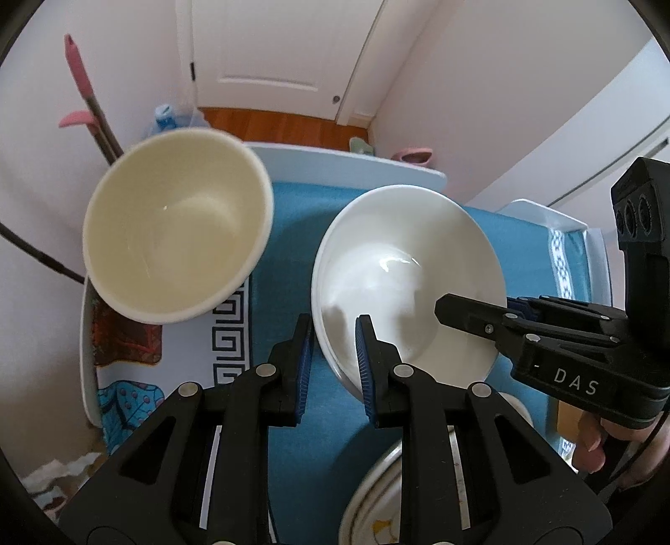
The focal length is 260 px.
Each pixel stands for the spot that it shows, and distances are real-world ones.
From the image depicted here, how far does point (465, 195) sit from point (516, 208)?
1.028 feet

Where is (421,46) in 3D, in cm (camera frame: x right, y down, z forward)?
(31.0, -76.3, 64.4)

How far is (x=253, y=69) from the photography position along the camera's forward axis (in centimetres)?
77.4

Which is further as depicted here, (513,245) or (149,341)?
(513,245)

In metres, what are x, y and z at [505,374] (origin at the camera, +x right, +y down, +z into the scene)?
(0.155, 0.104, 0.179)

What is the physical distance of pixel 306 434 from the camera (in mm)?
132

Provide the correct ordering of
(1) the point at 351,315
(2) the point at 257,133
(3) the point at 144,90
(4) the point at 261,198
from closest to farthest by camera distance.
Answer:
(4) the point at 261,198 < (1) the point at 351,315 < (3) the point at 144,90 < (2) the point at 257,133

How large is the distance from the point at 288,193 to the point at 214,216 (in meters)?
0.055

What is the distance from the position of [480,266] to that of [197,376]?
179mm

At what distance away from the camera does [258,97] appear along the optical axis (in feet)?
3.019

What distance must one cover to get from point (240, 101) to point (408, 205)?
3.714 feet

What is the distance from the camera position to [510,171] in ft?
1.309

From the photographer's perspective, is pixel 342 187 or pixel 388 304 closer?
pixel 388 304

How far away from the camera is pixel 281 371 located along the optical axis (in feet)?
0.260

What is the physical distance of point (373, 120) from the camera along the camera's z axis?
1088 mm

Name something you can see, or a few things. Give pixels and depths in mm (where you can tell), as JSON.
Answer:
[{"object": "cream bowl", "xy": [176, 234], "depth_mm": 137}, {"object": "blue tablecloth", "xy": [289, 234], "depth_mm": 165}, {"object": "patterned plate", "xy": [377, 494]}, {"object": "white bowl", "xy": [401, 268], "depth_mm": 155}, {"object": "patterned cloth", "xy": [125, 394]}]

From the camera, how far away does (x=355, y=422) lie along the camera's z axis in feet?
0.466

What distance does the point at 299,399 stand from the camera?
0.071m
